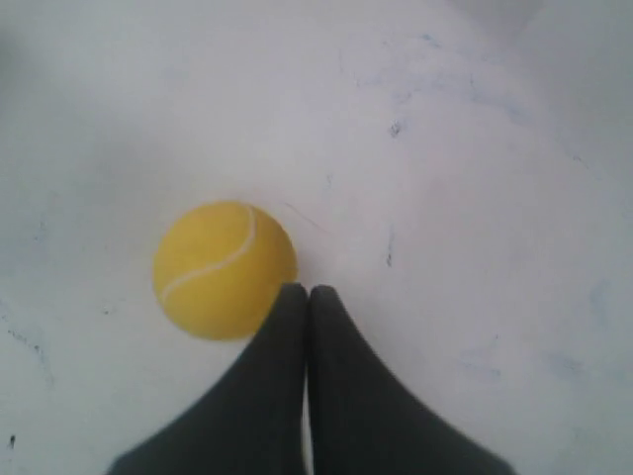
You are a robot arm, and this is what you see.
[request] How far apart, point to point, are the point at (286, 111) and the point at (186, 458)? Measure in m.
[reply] Estimated: 0.203 m.
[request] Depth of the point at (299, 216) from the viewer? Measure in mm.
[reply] It's about 250 mm away.
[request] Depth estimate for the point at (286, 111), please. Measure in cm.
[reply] It's roughly 24.5 cm from the lens.
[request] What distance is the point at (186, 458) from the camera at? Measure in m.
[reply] I'd say 0.060 m.
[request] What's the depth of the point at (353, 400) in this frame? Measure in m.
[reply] 0.078 m from the camera.
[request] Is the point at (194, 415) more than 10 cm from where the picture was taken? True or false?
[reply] false
